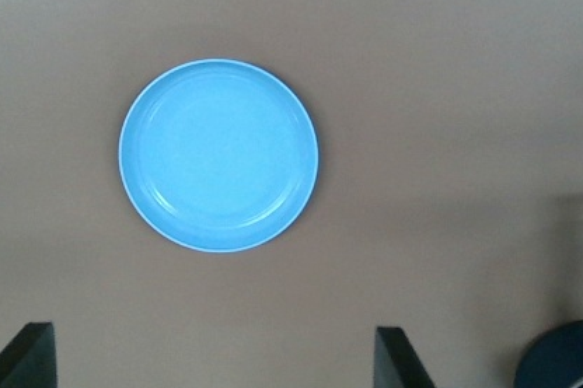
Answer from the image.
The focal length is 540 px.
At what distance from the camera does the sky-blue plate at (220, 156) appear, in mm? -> 560 mm
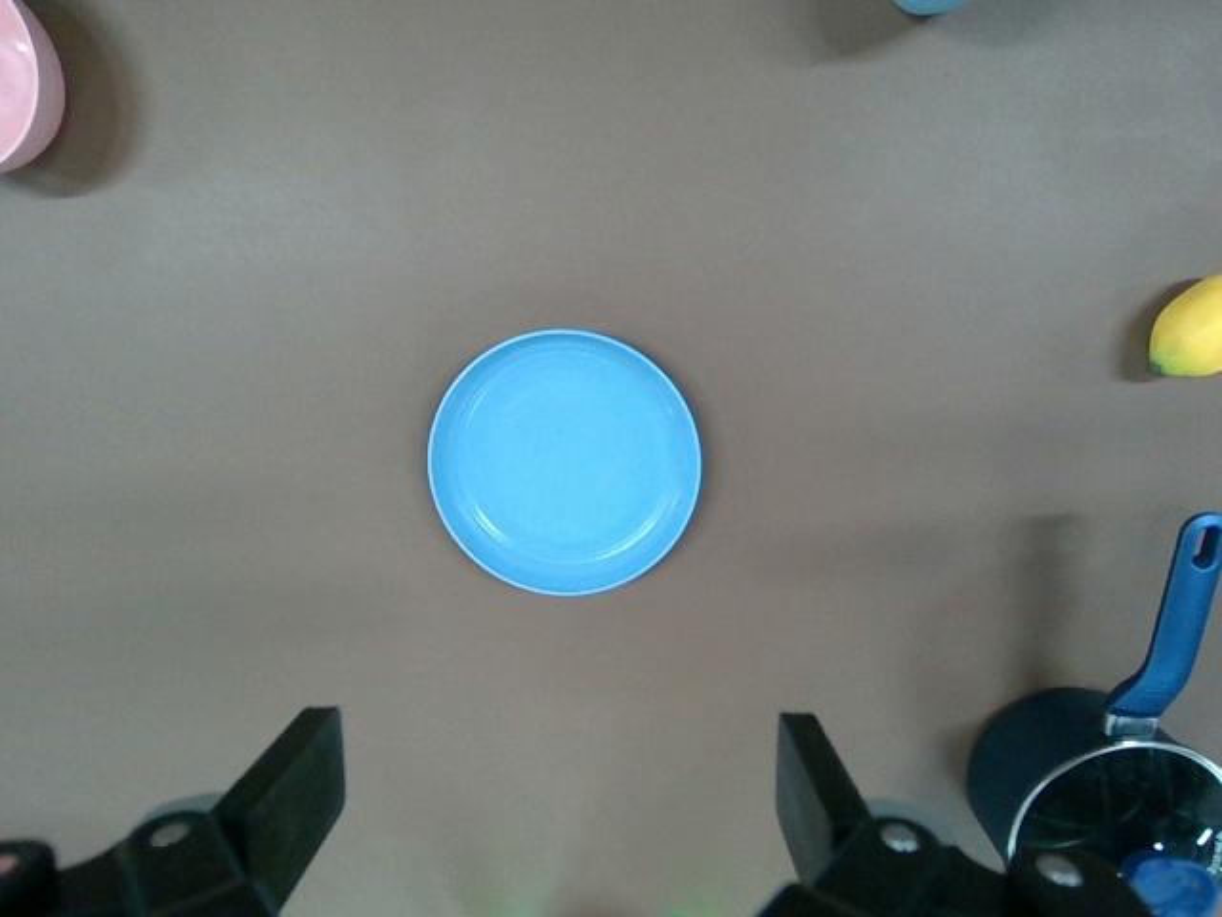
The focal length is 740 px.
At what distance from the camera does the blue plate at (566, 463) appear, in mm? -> 557 mm
